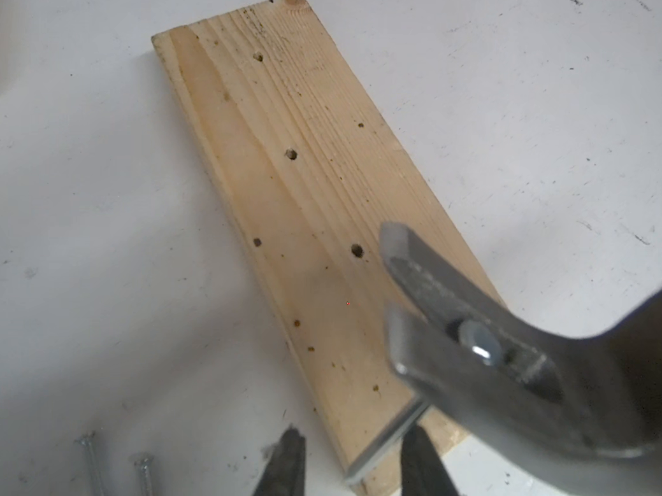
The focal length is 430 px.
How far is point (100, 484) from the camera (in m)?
0.158
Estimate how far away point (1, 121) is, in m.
0.215
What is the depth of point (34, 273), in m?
0.187
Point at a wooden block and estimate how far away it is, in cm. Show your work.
Location: (314, 172)
Edge pixels: (247, 252), (419, 174)
Apparent size = √((419 - 247)² + (252 - 174)²) = 189 px
Actual size ≈ 7.8 cm
Distance = focal length · actual size / apparent size = 430 · 7.8 / 189 = 17.7 cm
